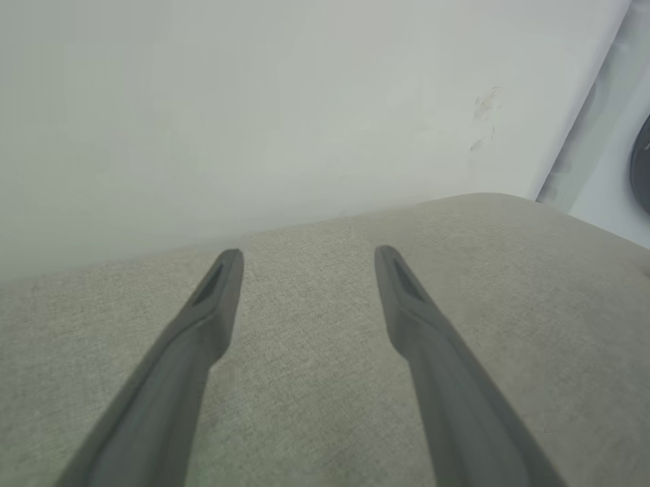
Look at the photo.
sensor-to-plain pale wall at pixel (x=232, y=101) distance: 0.38 meters.
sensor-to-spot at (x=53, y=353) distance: 0.16 meters.
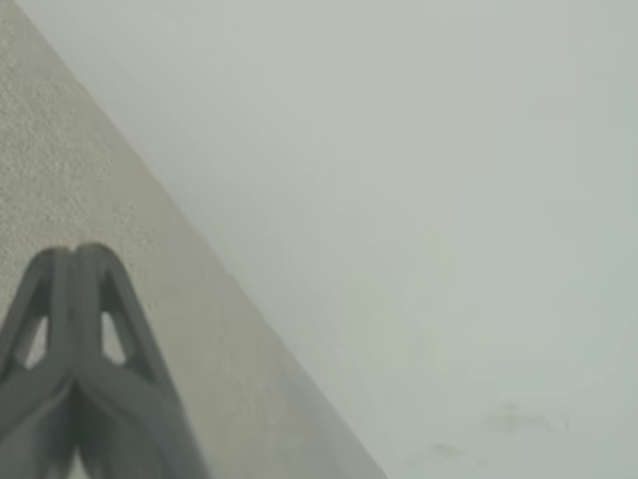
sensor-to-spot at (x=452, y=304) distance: 0.87 meters.
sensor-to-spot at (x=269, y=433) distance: 0.47 meters.
